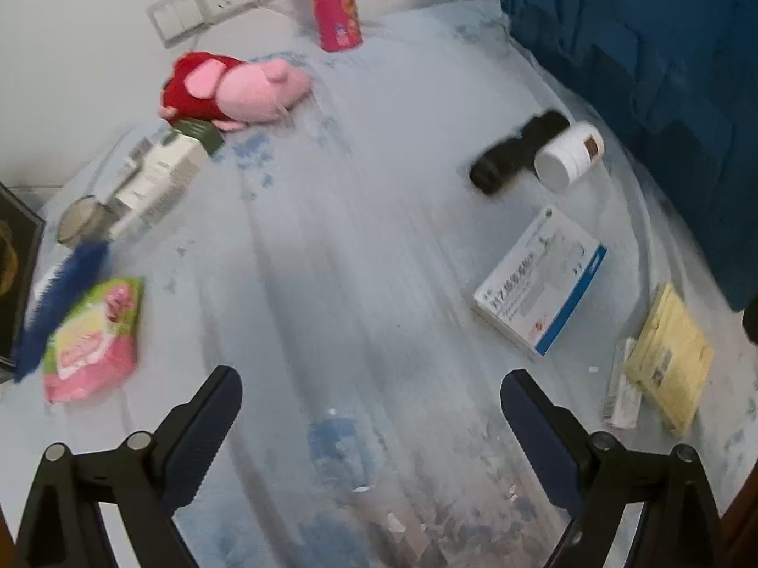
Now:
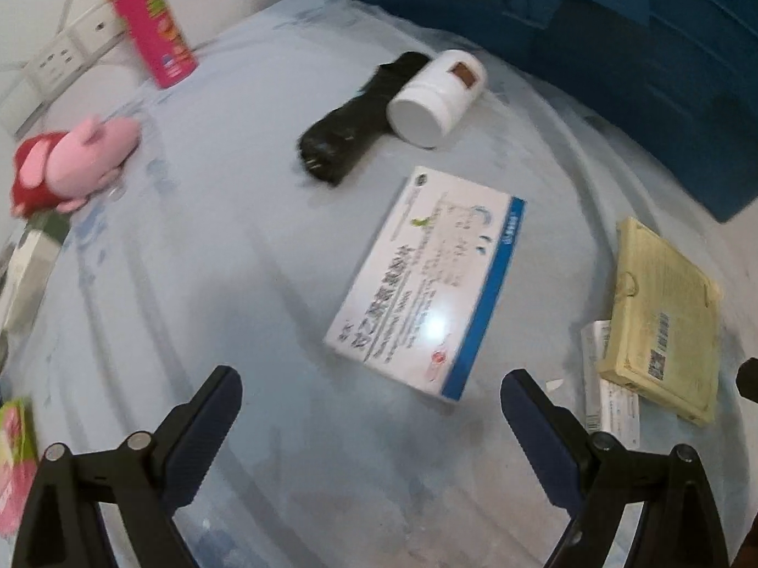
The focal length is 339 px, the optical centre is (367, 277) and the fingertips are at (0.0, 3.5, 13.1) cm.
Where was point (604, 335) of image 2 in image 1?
[631, 348]
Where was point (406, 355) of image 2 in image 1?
[520, 319]
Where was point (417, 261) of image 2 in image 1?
[537, 265]
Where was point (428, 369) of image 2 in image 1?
[531, 331]
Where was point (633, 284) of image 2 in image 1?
[656, 323]
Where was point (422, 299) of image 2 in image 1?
[536, 290]
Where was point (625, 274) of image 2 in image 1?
[653, 316]
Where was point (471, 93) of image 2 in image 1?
[591, 161]
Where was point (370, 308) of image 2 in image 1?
[505, 284]
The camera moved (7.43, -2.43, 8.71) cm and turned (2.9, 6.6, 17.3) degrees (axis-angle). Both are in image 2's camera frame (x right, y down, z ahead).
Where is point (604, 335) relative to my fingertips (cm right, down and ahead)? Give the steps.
Same point in image 1: (631, 348)
Lens distortion: too large to triangulate
Estimated depth ≈ 14.2 cm
Right of the camera ≈ 12.3 cm
Down from the camera ≈ 3.0 cm
From the fingertips = (right, down, depth) - fingertips = (12.3, 3.0, 14.2) - (0.0, 3.5, 13.1) = (12.3, -0.5, 1.1) cm
Would closing now pinch that exact spot? no
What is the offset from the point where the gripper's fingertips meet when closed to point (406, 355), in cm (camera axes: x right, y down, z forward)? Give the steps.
Same point in image 1: (520, 319)
Lens distortion: too large to triangulate
Estimated depth ≈ 15.5 cm
Right of the camera = (x - centre x) × depth / focal length = (406 - 367) × 15.5 / 339 = 1.8 cm
Down from the camera = (y - centre y) × depth / focal length = (355 - 277) × 15.5 / 339 = 3.6 cm
From the fingertips = (right, down, depth) - fingertips = (1.8, 3.6, 15.5) - (0.0, 3.5, 13.1) = (1.8, 0.1, 2.4) cm
Would closing now pinch that exact spot? no
